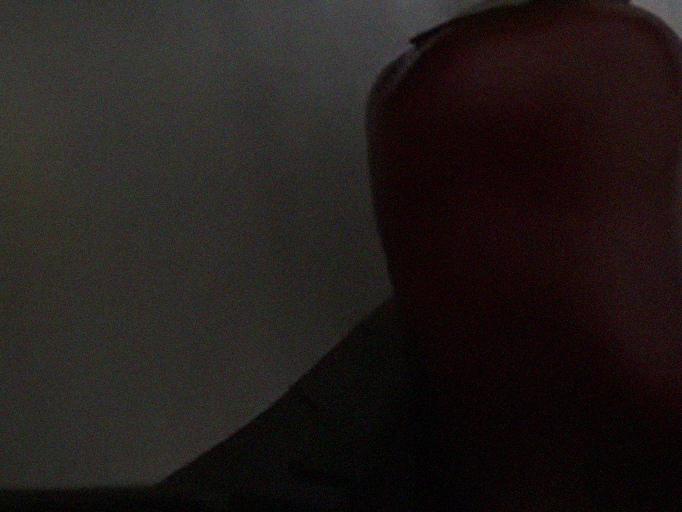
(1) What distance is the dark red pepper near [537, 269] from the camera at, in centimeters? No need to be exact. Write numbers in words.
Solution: Seven centimetres
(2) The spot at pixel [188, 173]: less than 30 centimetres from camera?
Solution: Yep
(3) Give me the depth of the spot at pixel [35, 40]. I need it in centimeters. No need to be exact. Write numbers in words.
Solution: Fourteen centimetres
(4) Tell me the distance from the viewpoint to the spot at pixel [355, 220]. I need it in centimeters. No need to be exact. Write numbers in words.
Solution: Fourteen centimetres
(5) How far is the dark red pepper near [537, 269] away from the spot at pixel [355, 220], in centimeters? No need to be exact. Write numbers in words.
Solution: Seven centimetres
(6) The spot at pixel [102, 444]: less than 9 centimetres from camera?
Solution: Nope
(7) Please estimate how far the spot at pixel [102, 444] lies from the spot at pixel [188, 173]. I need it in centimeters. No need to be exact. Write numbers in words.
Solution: Five centimetres
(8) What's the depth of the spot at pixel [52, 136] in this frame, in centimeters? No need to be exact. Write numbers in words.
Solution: Fourteen centimetres
